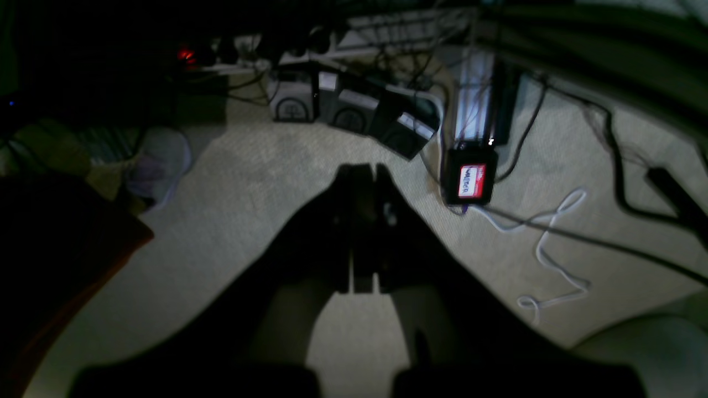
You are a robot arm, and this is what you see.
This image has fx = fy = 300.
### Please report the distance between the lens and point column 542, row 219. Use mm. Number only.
735

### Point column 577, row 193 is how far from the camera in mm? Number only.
690

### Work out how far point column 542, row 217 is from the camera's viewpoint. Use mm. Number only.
733

